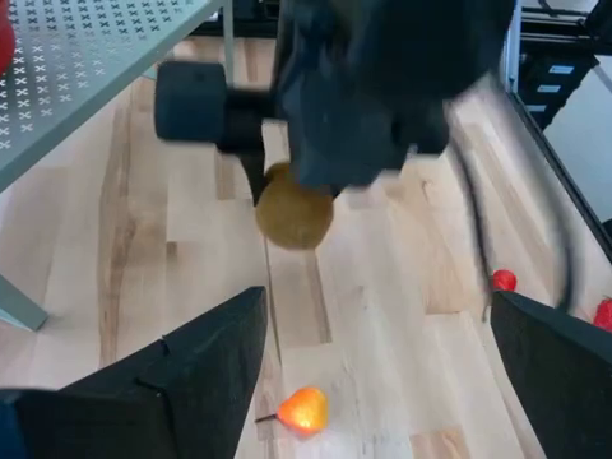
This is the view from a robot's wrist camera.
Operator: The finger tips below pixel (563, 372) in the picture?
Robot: no
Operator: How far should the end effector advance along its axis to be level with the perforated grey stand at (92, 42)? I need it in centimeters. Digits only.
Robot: 21.9
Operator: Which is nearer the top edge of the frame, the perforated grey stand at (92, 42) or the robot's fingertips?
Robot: the perforated grey stand at (92, 42)
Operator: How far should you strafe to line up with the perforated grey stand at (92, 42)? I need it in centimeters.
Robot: 18.8 to the left
